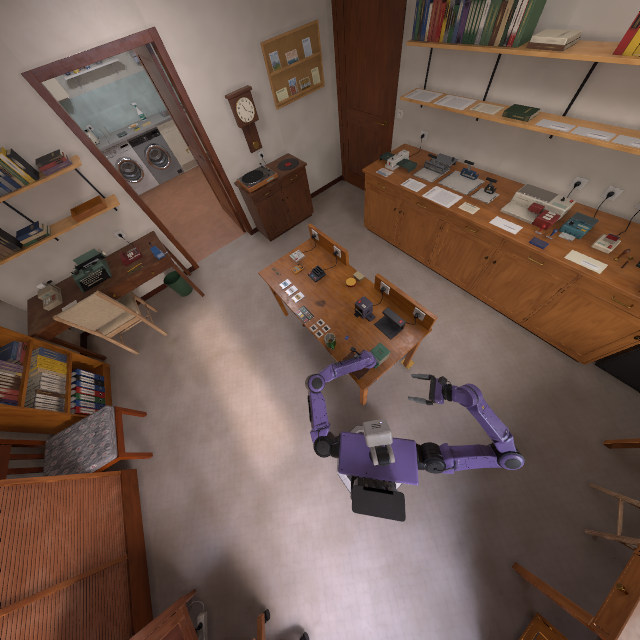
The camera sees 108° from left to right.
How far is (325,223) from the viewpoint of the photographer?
11.764 feet

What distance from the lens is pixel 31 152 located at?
1939 mm

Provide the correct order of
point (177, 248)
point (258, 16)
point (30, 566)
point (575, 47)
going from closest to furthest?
point (30, 566) → point (575, 47) → point (258, 16) → point (177, 248)

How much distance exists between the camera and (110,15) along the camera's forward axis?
1.764 m

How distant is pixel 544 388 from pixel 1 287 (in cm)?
534.2

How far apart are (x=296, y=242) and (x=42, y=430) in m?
3.353

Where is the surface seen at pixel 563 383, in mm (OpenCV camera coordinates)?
(2158, 563, 2029)

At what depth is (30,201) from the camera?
6.900ft

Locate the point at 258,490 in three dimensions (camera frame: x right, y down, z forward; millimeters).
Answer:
(-529, 1466, 1970)

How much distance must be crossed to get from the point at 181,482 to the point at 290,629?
1340 millimetres

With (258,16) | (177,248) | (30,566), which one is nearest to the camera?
(30,566)

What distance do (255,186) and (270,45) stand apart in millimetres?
1342

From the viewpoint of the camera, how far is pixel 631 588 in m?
1.010

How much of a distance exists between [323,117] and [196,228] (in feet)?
8.766

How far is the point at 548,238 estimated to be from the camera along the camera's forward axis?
1.783 m

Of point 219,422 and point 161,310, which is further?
point 161,310

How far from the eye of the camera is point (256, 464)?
2.070m

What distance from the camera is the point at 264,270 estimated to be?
2179mm

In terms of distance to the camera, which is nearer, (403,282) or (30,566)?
(30,566)

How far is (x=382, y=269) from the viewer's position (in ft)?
9.729

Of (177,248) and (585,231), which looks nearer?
(585,231)

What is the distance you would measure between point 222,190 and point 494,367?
3868mm

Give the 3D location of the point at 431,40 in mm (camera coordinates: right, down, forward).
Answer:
(914, -2292, 1878)
